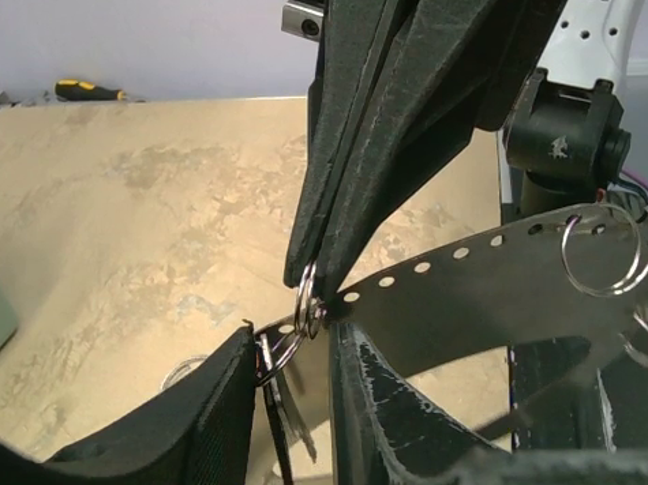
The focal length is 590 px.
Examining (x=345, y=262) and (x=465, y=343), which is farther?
(x=465, y=343)

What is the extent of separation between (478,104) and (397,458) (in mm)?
119

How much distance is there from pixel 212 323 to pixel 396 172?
0.400 metres

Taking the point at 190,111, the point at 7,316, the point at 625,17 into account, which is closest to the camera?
the point at 625,17

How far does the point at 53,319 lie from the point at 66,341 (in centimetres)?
3.4

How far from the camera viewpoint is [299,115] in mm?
738

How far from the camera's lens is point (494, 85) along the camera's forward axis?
0.534 feet

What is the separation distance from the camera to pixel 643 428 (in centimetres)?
39.3

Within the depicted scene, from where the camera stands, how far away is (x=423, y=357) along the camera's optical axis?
6.17 inches

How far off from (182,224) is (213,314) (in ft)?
0.442

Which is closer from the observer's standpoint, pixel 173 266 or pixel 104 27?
pixel 173 266

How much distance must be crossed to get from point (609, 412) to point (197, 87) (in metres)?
0.683

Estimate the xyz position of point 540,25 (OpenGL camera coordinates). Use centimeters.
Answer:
(5.6, 5.6, -14.9)

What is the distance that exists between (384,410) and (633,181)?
55.1 cm

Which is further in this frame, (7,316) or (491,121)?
(7,316)

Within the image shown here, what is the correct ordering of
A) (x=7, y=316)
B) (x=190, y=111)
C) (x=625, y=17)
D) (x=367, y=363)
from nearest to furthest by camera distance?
(x=367, y=363) → (x=625, y=17) → (x=7, y=316) → (x=190, y=111)

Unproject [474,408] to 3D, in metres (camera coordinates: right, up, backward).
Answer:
(0.110, -0.122, -0.430)

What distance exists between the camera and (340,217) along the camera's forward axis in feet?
0.424

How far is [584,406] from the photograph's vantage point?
16.26 inches

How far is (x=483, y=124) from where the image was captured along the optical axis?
0.175 meters

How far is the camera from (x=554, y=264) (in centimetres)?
15.7

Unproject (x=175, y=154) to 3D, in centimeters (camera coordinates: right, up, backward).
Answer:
(-18.1, 10.7, -71.5)

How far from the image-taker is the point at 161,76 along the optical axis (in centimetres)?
85.3
